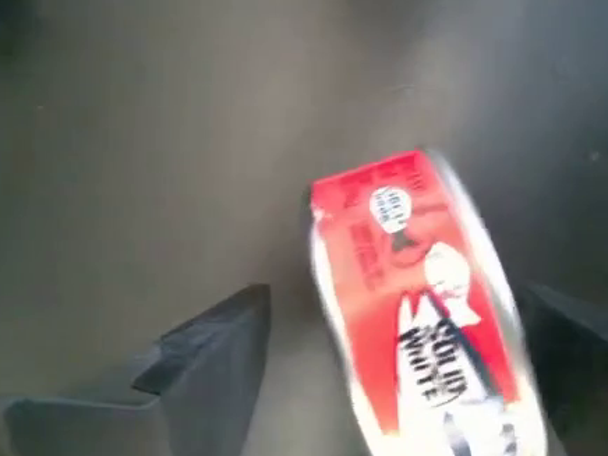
Query: Give me the range from the camera to the tin @ <417, 307>. Give it in cm.
Result: approximately 7.8 cm
Query: Depth of point <410, 29> from the viewer (cm)?
Result: approximately 17.0 cm
Query: Along the viewing direction, how far away is point <216, 187> (cm)?
Result: approximately 17.8 cm
